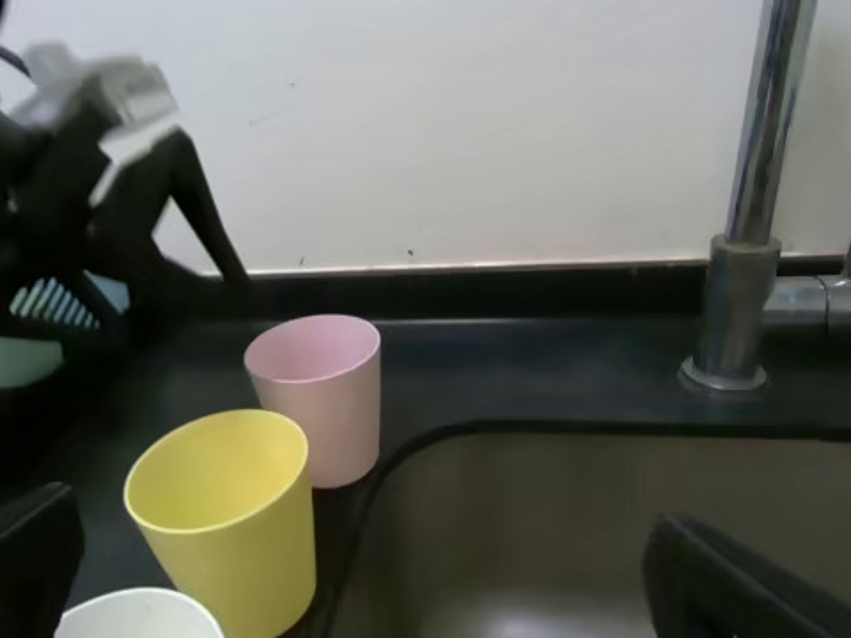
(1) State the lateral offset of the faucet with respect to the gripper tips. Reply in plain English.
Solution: That's 0.222 metres to the right.
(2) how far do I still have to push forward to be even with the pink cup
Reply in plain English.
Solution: About 0.178 metres, forward only.
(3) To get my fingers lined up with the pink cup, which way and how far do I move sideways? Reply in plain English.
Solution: About 0.025 metres to the left, I think.
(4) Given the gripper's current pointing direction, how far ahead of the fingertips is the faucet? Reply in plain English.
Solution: Something like 0.264 metres.
